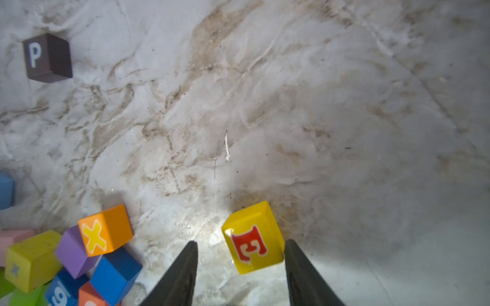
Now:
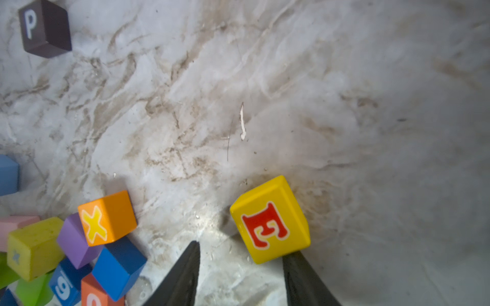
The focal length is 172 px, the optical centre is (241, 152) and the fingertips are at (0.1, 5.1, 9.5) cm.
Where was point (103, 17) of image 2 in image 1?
[104, 51]
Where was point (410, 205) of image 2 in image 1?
[356, 214]
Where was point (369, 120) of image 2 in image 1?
[324, 147]
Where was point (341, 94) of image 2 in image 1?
[303, 127]
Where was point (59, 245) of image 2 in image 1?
[57, 257]
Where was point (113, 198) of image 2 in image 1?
[113, 211]
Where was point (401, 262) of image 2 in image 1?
[351, 259]
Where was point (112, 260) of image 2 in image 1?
[110, 268]
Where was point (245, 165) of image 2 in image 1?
[229, 182]
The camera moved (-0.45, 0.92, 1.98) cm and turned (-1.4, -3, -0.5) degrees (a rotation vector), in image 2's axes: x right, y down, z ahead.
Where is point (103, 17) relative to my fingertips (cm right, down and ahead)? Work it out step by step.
Same point in image 1: (104, 51)
Lens distortion: small
Corrected for the turn = (104, 51) rotated by (1.4, 3, 0.5) degrees = (117, 48)
Disparity in y = 48 − 17 = 31 px
Pixels from centre = 48 − 152 = -104 px
Depth = (focal length × move down − pixels from centre × move ahead) / disparity = (172 × 0.92 − (-104) × 1.98) / 31 = (158.24 − (-205.92)) / 31 = 364.16 / 31 = 11.7 cm
Right of the camera ≈ -9.4 cm
Down from the camera ≈ -8.6 cm
Offset = (right, down, depth) − fingertips = (-9.4, -8.6, 11.7) − (0.1, 5.1, 9.5) = (-9.5, -13.7, 2.2) cm
Between the fingers? no
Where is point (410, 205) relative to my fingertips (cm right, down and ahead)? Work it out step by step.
Same point in image 1: (356, 214)
Lens distortion: small
Corrected for the turn = (356, 214) rotated by (1.4, 3, 0.5) degrees = (368, 213)
Disparity in x = 368 − 410 = -42 px
Pixels from centre = 368 − 241 = 127 px
Depth = (focal length × move right − pixels from centre × move ahead) / disparity = (172 × (-0.45) − 127 × 1.98) / (-42) = (-77.4 − 251.46) / (-42) = -328.86 / (-42) = 7.8 cm
Right of the camera ≈ 7.7 cm
Down from the camera ≈ 2.2 cm
Offset = (right, down, depth) − fingertips = (7.7, 2.2, 7.8) − (0.1, 5.1, 9.5) = (7.6, -2.9, -1.7) cm
Between the fingers? no
